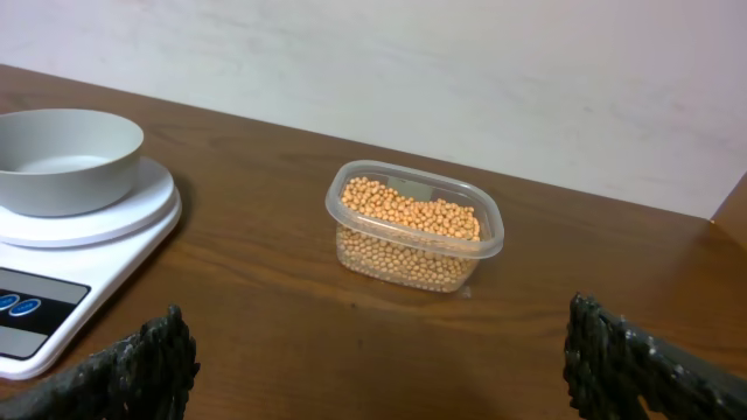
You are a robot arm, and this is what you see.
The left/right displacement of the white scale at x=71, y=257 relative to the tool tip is 22.8 cm to the left.
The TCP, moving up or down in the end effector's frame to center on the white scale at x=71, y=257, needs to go 8.2 cm down.
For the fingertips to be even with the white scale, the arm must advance 17.1 cm.
